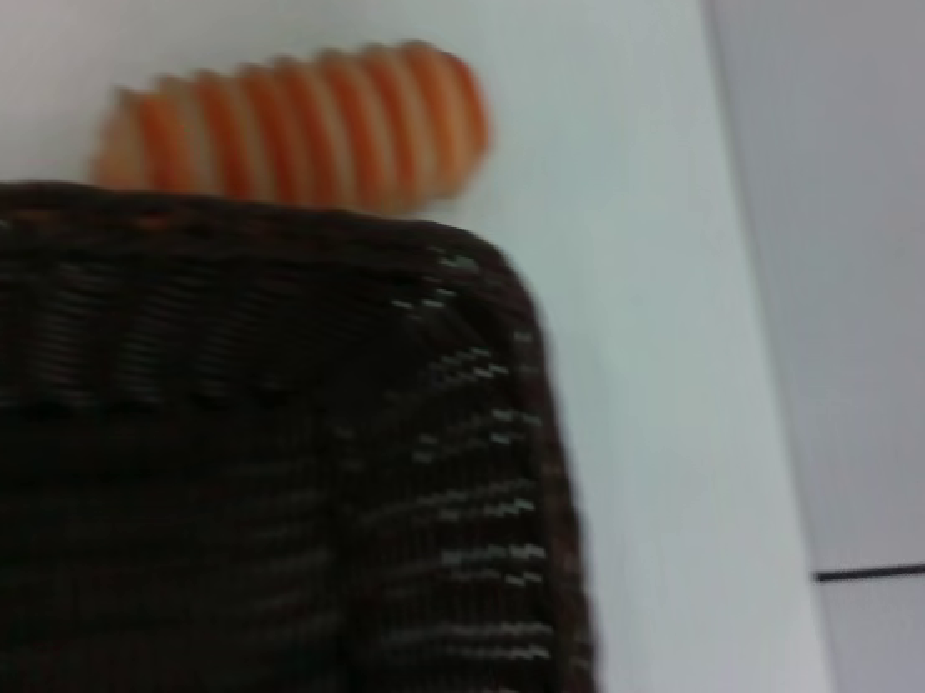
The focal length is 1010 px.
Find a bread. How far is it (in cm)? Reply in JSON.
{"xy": [296, 126], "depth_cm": 34.7}
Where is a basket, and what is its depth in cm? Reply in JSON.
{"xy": [239, 445], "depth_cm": 33.3}
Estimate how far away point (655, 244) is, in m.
0.470
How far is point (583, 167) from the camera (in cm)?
46.0
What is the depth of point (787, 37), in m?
0.480
